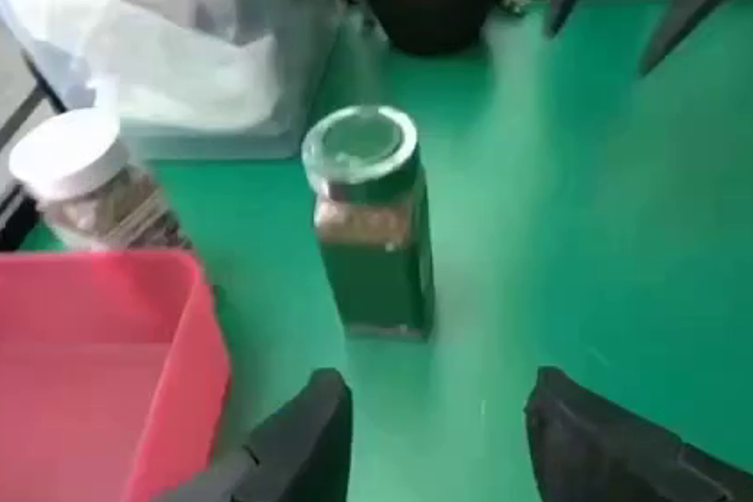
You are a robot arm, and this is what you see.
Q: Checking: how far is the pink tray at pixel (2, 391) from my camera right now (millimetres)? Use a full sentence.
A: Looking through the camera, the pink tray at pixel (2, 391) is about 298 millimetres away.
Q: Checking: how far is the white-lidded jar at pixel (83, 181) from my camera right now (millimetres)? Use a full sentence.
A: Looking through the camera, the white-lidded jar at pixel (83, 181) is about 232 millimetres away.
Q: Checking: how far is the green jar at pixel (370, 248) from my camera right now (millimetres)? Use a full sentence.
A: Looking through the camera, the green jar at pixel (370, 248) is about 233 millimetres away.
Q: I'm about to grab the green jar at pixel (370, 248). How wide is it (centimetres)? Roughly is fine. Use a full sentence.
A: Measured across, the green jar at pixel (370, 248) comes to 5 centimetres.
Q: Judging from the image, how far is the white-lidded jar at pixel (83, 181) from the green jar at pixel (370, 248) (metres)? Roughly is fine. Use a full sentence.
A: A string stretched from the white-lidded jar at pixel (83, 181) to the green jar at pixel (370, 248) would measure 0.12 metres.
